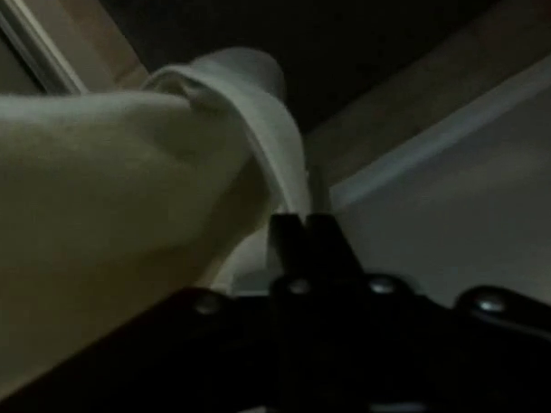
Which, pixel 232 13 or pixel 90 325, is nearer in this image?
pixel 90 325

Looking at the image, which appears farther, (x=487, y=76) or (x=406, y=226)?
(x=487, y=76)

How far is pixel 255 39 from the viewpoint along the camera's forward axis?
1024 mm

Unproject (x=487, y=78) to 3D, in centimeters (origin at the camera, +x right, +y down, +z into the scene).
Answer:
(31.6, -19.6, 105.1)

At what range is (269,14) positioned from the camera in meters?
1.014

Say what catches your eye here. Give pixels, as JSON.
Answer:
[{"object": "strap", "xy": [271, 128]}]

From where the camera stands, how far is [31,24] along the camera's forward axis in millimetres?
890

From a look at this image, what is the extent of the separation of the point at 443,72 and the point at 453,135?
105 millimetres

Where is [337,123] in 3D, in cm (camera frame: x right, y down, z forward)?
(9.6, -13.3, 106.8)

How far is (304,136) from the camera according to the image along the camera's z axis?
3.523ft

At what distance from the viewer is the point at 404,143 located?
1073mm

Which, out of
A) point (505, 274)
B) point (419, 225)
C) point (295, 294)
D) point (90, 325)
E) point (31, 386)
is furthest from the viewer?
point (419, 225)

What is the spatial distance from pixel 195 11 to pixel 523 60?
1.634 feet

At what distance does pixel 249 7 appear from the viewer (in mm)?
1010

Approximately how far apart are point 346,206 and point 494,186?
271 mm

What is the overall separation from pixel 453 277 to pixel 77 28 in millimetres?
687

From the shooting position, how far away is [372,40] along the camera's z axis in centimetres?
102.8

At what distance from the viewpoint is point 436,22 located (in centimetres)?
102.1
